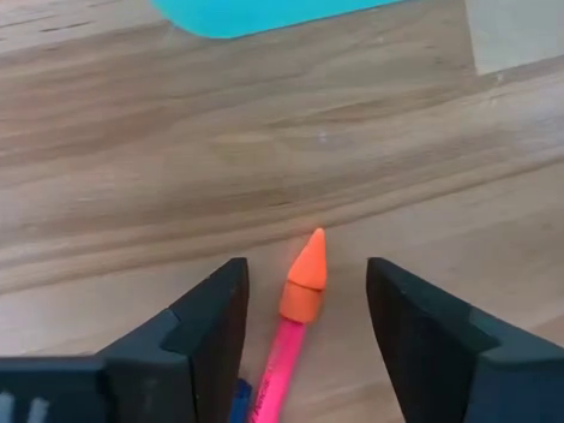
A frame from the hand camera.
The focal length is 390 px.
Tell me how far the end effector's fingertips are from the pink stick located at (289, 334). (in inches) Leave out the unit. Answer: 0.7
